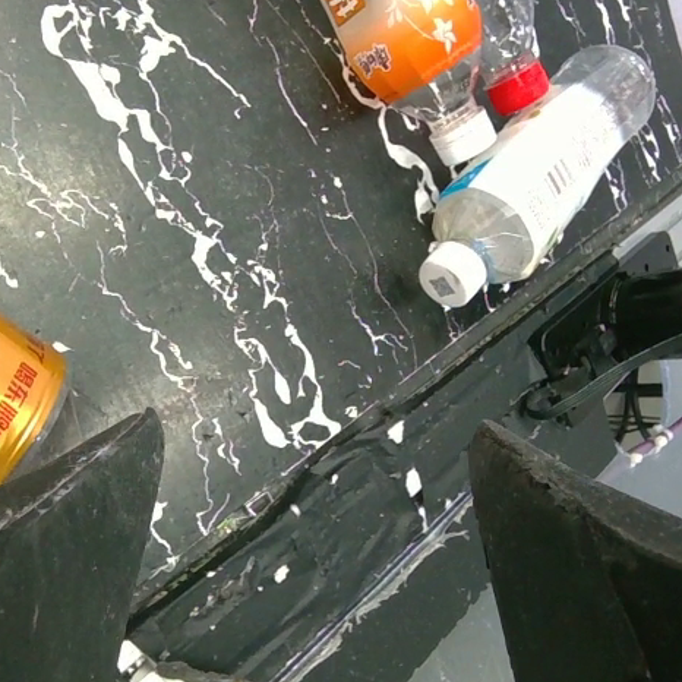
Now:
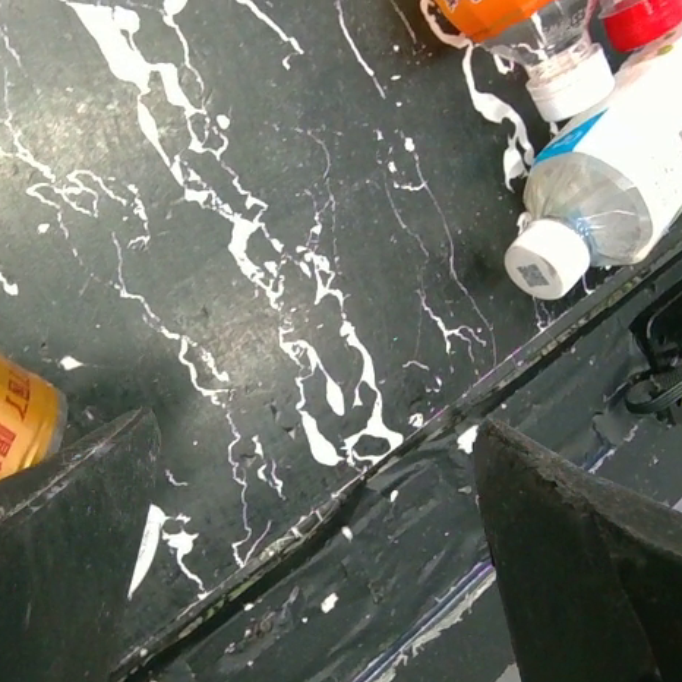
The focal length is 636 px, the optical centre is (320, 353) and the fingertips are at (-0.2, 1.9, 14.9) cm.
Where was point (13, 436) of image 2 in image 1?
[35, 374]
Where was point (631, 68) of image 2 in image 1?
[511, 127]
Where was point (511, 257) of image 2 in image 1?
[424, 272]
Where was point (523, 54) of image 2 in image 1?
[425, 114]
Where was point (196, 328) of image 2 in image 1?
[165, 323]
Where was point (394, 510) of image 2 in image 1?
[335, 491]
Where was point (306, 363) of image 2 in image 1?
[257, 358]
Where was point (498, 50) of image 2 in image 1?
[406, 110]
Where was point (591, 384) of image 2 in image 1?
[498, 389]
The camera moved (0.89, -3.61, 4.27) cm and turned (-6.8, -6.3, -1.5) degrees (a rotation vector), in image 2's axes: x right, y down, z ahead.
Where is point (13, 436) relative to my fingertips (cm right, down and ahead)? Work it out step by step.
Match in image 1: (35, 374)
Lens distortion: small
Without the rotation = (35, 374) rotated by (6.8, 6.3, 1.5) degrees = (115, 293)
Parallax in y = 293 - 436 = -143 px
Pixels from centre = 293 - 353 = -60 px
Depth = (focal length × move down - pixels from centre × move ahead) / parallax = (636 × (-3.61) - (-60) × 4.27) / (-143) = (-2295.96 - (-256.2)) / (-143) = -2039.76 / (-143) = 14.3 cm
Right of the camera = (x - centre x) × depth / focal length = (13 - 320) × 14.3 / 636 = -6.9 cm
Down from the camera = (y - centre y) × depth / focal length = (436 - 353) × 14.3 / 636 = 1.9 cm
Offset = (right, down, depth) - fingertips = (-6.9, 1.9, 14.3) - (-0.2, 1.9, 14.9) = (-6.7, 0.0, -0.6) cm
Would the fingertips close on that exact spot? no
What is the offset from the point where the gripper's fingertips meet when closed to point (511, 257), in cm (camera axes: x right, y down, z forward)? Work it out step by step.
Match in image 1: (424, 272)
Lens distortion: small
Without the rotation = (424, 272) rotated by (6.8, 6.3, 1.5) degrees = (504, 194)
Parallax in y = 194 - 257 = -63 px
Pixels from centre = 194 - 353 = -159 px
Depth = (focal length × move down - pixels from centre × move ahead) / parallax = (636 × (-3.61) - (-159) × 4.27) / (-63) = (-2295.96 - (-678.93)) / (-63) = -1617.03 / (-63) = 25.7 cm
Right of the camera = (x - centre x) × depth / focal length = (511 - 320) × 25.7 / 636 = 7.7 cm
Down from the camera = (y - centre y) × depth / focal length = (257 - 353) × 25.7 / 636 = -3.9 cm
Offset = (right, down, depth) - fingertips = (7.7, -3.9, 25.7) - (-0.2, 1.9, 14.9) = (7.9, -5.8, 10.8) cm
Would the fingertips close on that exact spot? no
